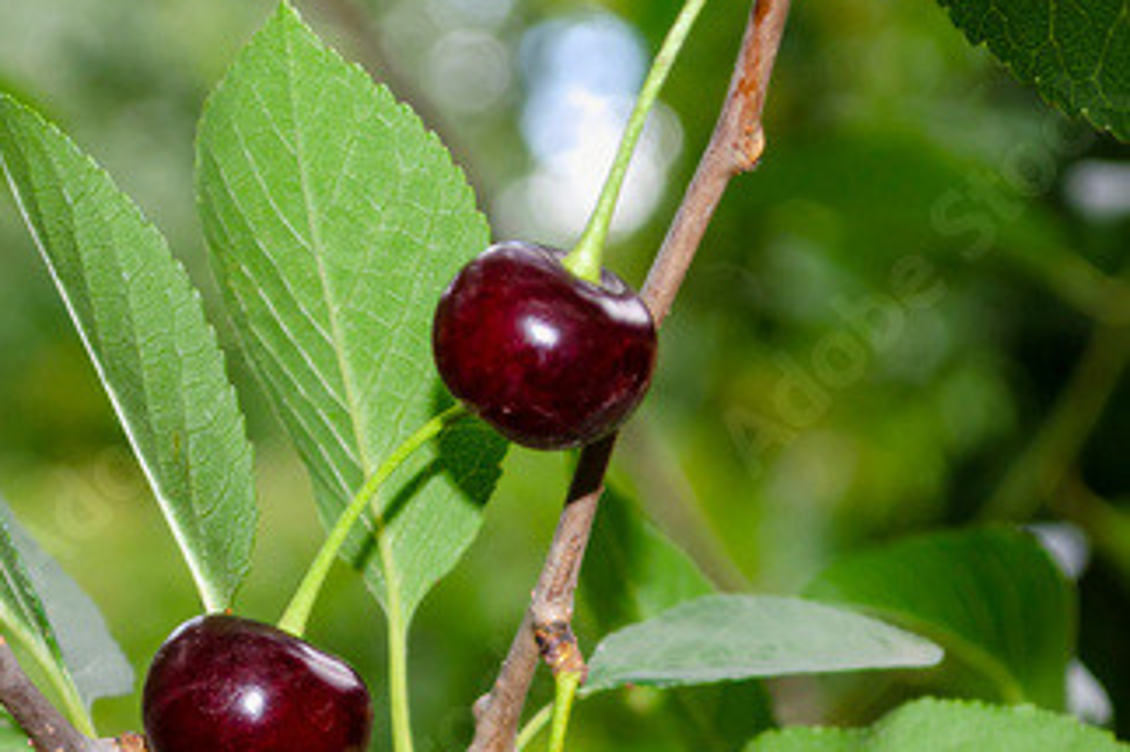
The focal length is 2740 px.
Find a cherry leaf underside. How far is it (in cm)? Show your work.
Pixel: (348, 288)
Edges: (278, 15), (411, 617)
Apparent size = sqrt((411 - 278)^2 + (617 - 15)^2) = 617 px
Real size ≈ 6.0 cm
Depth = focal length * real size / apparent size = 2740 * 6.0 / 617 = 26.6 cm
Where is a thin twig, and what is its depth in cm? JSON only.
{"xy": [659, 295], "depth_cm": 24.3}
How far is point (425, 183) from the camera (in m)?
0.26
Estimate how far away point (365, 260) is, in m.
0.27
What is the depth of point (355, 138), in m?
0.26
